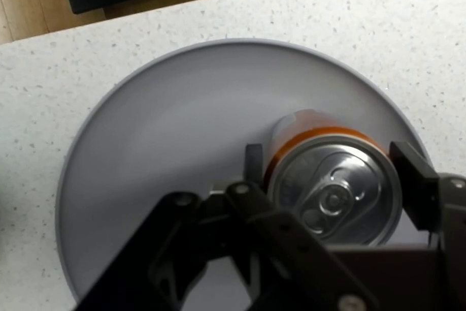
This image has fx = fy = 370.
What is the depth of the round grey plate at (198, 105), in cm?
25.2
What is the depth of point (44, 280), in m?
0.286
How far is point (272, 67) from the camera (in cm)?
24.4
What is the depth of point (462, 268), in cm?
7.7
